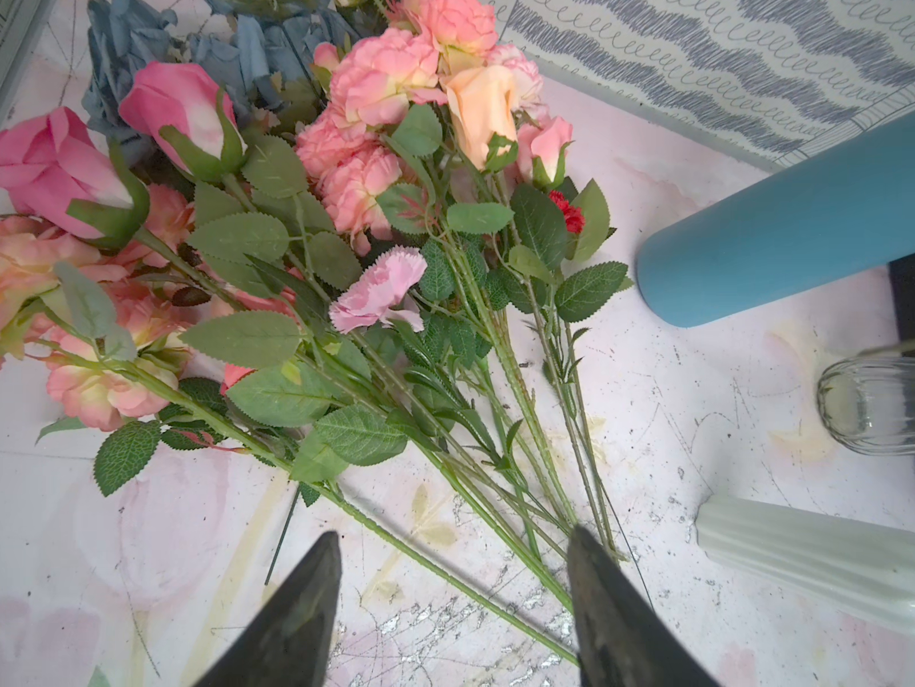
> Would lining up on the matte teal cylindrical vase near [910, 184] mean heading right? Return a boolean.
true
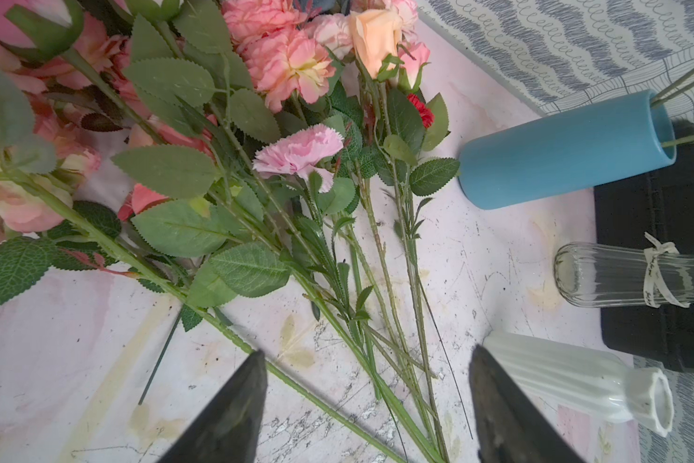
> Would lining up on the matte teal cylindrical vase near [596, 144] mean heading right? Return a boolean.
true
